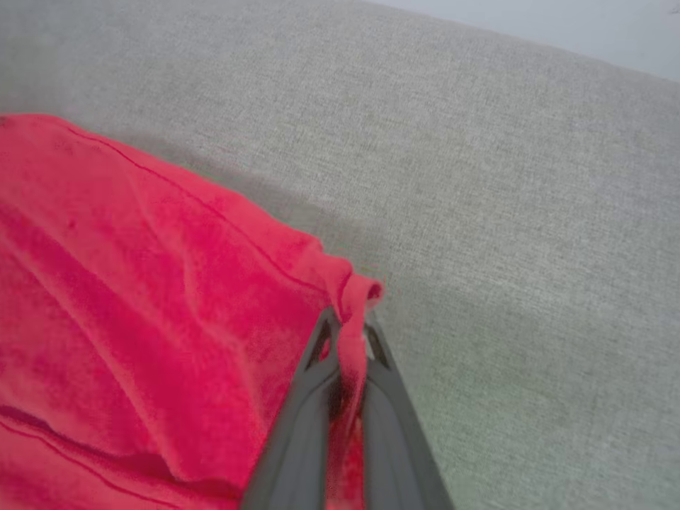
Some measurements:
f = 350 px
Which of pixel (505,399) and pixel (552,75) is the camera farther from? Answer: The farther one is pixel (552,75).
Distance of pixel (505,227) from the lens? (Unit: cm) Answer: About 19.4 cm.
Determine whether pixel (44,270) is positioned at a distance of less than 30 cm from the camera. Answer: Yes.
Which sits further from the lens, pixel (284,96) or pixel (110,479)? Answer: Pixel (284,96) is the more distant one.
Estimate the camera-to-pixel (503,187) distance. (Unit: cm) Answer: It's 20.2 cm away.
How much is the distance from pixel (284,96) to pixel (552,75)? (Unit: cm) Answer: Approximately 18.1 cm.
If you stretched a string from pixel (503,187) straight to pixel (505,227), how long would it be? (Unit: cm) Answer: Roughly 2.5 cm.
